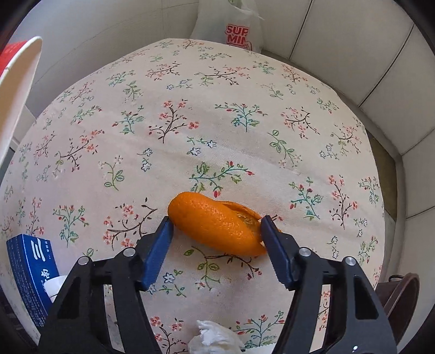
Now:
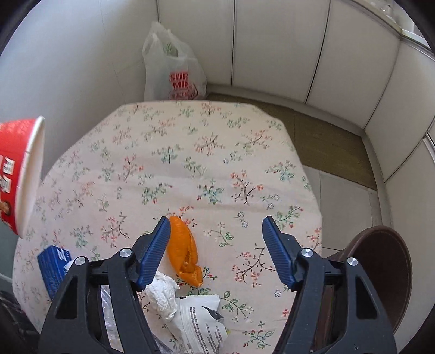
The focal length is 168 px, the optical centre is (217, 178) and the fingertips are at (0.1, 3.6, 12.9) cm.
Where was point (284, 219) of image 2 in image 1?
[365, 251]
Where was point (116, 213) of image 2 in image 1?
[137, 198]
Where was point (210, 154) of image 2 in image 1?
[304, 136]
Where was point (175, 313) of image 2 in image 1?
out of view
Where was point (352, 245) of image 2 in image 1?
[400, 290]
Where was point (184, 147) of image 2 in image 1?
[267, 113]
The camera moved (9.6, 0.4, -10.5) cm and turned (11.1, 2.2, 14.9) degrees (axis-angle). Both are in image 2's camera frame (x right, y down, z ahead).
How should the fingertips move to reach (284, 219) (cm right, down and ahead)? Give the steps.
Match in image 1: (365, 251)
Lens distortion: too large to triangulate
Estimated depth ≈ 22.3 cm
Right of the camera ≈ 9.6 cm
Down from the camera ≈ 5.9 cm
Offset = (right, down, depth) - fingertips = (9.6, 5.9, 22.3) - (0.1, 3.6, 12.9) = (9.5, 2.3, 9.4) cm
Between the fingers? no
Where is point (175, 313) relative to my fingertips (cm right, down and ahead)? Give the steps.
Match in image 1: out of view, so can't triangulate
Estimated depth ≈ 13.6 cm
Right of the camera ≈ -4.7 cm
Down from the camera ≈ 15.0 cm
Offset = (right, down, depth) - fingertips = (-4.7, 15.0, 13.6) - (0.1, 3.6, 12.9) = (-4.8, 11.4, 0.7) cm
Between the fingers? no
